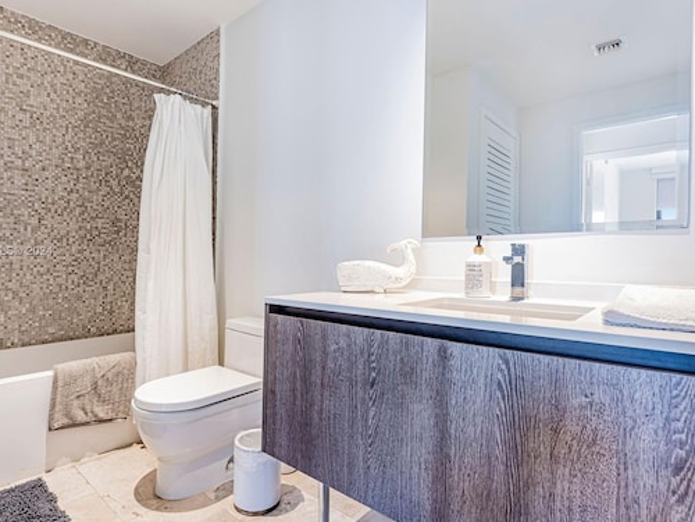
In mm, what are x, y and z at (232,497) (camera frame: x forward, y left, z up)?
(1576, 448, -913)

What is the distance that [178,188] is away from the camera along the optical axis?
2.13 m

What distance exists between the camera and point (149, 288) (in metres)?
2.01

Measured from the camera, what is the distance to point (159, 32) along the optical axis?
2367 millimetres

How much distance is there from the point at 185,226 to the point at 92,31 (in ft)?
4.48

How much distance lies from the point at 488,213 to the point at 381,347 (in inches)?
27.9

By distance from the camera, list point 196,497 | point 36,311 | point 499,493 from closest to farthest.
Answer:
1. point 499,493
2. point 196,497
3. point 36,311

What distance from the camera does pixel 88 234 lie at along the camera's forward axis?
243cm

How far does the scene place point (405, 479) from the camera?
2.97 ft

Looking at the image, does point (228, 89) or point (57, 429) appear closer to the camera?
point (57, 429)

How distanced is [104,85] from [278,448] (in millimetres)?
2504

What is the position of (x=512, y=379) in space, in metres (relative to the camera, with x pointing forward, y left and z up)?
(0.77, -0.30, -0.21)

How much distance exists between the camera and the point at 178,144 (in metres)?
2.14

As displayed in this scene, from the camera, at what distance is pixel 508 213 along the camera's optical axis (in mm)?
1369

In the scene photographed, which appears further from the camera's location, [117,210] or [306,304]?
[117,210]

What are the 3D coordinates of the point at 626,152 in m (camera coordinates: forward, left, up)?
(1.17, -0.76, 0.30)

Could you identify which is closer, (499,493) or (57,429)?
(499,493)

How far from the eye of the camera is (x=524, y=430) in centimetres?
76

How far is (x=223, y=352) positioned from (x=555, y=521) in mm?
1944

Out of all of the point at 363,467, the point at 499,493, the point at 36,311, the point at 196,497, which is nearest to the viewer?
the point at 499,493

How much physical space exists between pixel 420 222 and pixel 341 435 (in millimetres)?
826

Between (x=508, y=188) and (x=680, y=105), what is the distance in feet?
1.50

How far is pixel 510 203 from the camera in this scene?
1367mm
